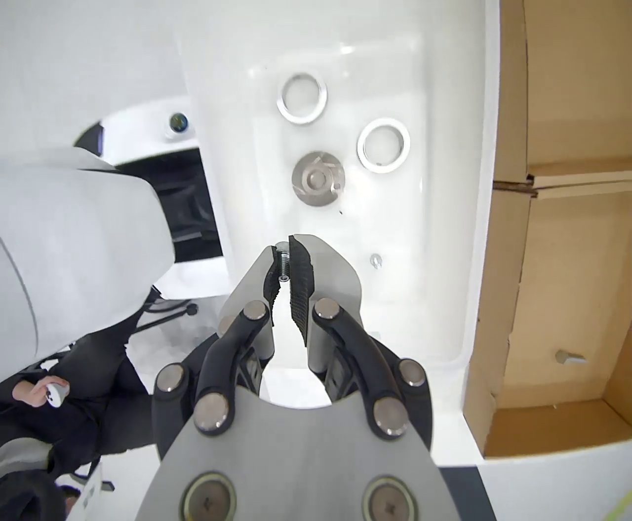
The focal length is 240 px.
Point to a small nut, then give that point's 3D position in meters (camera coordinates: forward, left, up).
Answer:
(376,259), at (0.268, -0.084, -0.007)

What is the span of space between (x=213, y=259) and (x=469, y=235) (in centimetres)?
63.4

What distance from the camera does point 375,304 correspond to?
29.0cm

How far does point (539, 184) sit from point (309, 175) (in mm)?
188

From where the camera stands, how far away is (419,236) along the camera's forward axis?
0.253m

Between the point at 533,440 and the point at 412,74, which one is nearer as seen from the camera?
the point at 412,74

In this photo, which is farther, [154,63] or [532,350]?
[154,63]

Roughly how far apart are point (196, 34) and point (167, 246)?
0.869ft

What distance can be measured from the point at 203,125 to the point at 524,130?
25.8 cm

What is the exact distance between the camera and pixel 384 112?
0.220 metres

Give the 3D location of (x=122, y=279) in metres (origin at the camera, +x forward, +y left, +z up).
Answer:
(0.277, 0.210, -0.030)

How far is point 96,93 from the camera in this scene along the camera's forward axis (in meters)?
0.915

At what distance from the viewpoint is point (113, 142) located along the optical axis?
0.639 meters

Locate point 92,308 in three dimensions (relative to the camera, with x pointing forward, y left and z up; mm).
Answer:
(250, 224, -58)

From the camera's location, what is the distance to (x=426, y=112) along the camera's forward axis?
0.213 metres

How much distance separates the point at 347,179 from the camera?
0.247 m

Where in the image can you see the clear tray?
[445, 296]

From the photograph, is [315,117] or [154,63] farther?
[154,63]

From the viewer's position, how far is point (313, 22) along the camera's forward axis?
0.205 metres

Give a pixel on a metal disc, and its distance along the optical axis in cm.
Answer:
[318, 177], 23.6 cm

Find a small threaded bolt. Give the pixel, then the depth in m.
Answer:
(281, 264), 0.125 m
